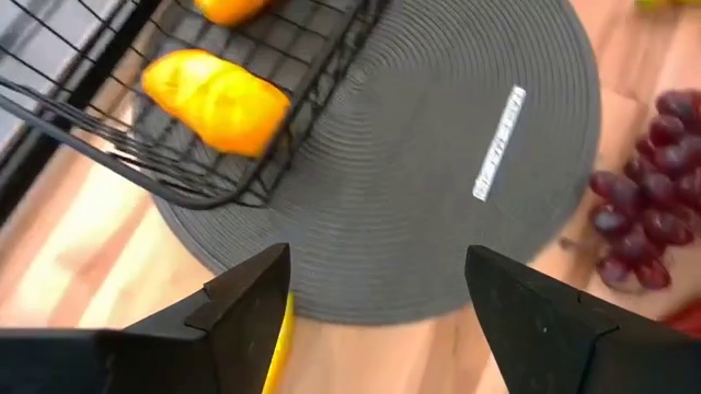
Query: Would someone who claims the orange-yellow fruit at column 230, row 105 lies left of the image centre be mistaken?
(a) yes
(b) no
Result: b
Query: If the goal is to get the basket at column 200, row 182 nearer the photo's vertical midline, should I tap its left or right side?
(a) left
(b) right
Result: a
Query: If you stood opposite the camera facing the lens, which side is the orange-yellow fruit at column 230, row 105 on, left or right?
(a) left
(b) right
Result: b
